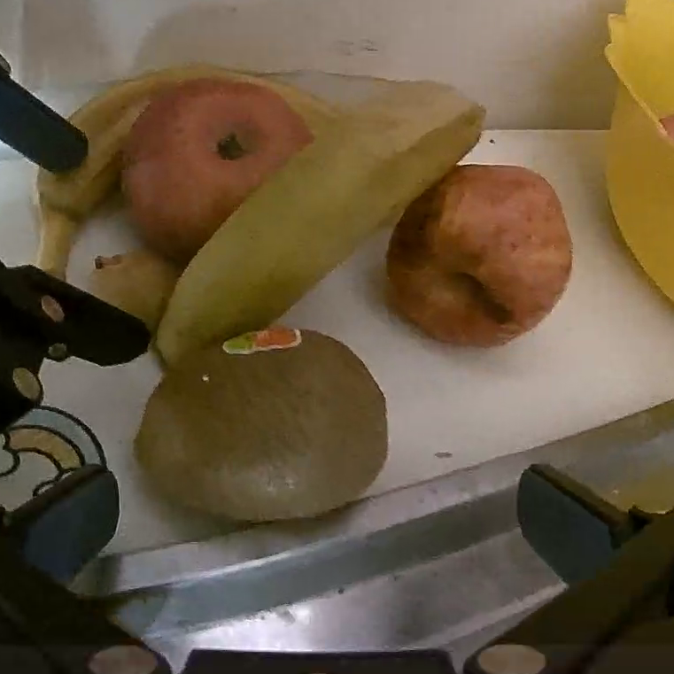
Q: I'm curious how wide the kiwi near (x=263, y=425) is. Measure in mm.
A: 44 mm.
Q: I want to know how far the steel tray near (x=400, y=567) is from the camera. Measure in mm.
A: 181 mm.
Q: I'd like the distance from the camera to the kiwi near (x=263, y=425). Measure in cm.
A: 15.8 cm.
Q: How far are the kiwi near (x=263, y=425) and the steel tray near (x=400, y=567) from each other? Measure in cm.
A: 6.4 cm.
